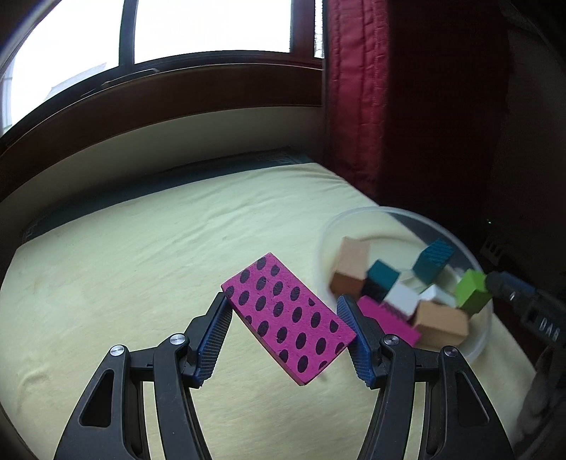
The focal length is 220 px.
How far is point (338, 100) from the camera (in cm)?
39.8
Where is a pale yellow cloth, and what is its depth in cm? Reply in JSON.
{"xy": [126, 274], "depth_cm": 21.1}
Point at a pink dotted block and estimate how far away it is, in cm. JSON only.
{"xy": [299, 331], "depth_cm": 8.0}
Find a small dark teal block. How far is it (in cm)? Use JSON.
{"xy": [433, 259], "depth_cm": 20.3}
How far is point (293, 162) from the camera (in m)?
0.462
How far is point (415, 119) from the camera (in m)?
0.326
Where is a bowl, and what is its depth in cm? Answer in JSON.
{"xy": [398, 235], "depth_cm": 28.3}
